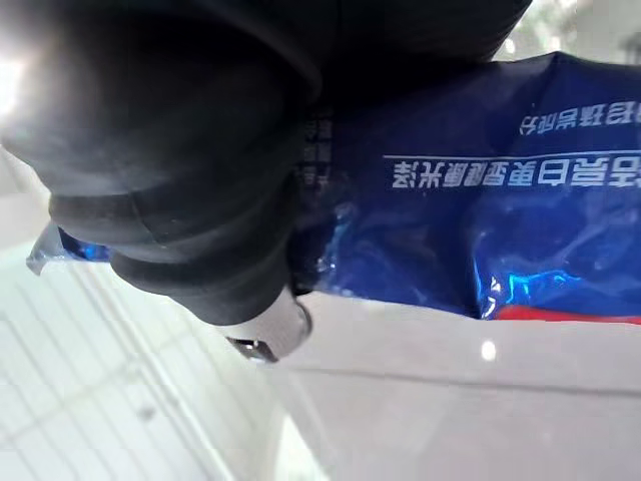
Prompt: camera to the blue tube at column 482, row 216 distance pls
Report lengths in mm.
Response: 83

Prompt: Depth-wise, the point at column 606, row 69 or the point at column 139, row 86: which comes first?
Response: point at column 139, row 86

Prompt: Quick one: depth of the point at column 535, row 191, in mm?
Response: 78

